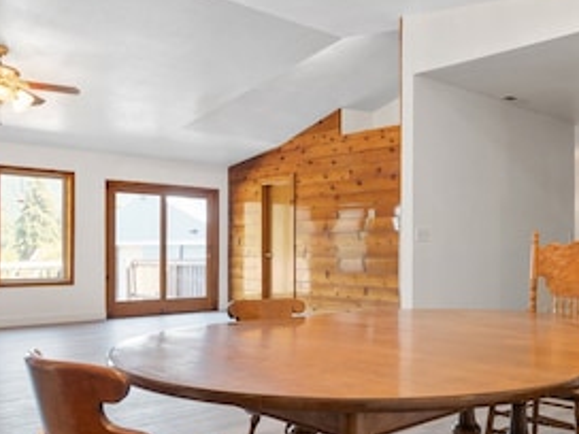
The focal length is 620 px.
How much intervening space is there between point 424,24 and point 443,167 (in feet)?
3.69

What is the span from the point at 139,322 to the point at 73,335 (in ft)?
4.67

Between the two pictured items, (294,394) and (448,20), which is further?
(448,20)

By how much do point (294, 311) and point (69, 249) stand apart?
22.9ft

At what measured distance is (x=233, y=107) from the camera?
775 centimetres

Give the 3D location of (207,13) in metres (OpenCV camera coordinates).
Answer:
(-0.65, -1.70, 5.47)

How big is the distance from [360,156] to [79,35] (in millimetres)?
3307

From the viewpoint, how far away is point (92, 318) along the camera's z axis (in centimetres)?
910

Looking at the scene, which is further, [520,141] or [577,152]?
[577,152]

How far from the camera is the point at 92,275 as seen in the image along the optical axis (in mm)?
9088

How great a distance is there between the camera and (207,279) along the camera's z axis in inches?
405

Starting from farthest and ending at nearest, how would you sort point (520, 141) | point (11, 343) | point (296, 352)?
point (11, 343) → point (520, 141) → point (296, 352)

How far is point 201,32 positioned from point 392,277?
10.4 feet

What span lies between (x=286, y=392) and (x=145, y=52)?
5.42 metres

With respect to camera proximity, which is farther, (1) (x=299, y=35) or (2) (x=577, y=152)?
(2) (x=577, y=152)

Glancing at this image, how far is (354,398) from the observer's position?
3.70 feet

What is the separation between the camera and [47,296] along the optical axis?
344 inches

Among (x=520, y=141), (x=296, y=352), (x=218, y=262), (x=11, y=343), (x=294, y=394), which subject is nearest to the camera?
(x=294, y=394)

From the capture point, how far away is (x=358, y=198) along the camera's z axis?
24.3ft

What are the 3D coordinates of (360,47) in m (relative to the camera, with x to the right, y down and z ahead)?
(0.77, -1.73, 6.47)

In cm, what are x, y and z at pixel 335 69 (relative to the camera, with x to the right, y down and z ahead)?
(54, -162, 697)

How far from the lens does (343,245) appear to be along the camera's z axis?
7578mm

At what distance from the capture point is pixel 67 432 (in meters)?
1.23
